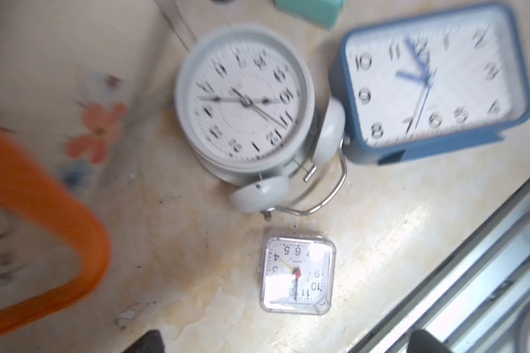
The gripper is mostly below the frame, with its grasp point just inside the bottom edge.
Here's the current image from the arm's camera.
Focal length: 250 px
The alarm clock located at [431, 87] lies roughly 215 mm from the fingertips.
